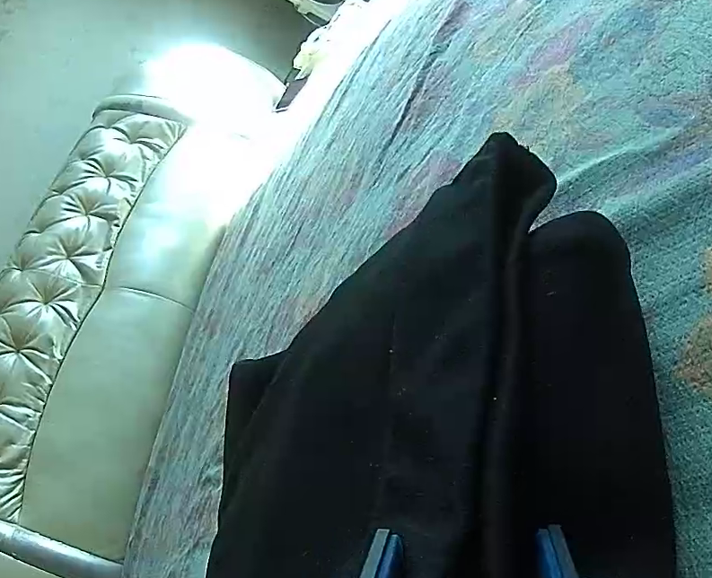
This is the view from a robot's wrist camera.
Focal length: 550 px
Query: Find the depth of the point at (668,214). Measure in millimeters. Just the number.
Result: 158
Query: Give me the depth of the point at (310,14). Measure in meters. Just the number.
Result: 2.414
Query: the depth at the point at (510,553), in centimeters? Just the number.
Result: 10.7
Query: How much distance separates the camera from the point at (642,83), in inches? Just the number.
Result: 8.0
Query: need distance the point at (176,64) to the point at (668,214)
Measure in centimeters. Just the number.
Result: 195.6
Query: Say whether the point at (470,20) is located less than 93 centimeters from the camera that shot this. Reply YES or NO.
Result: YES.
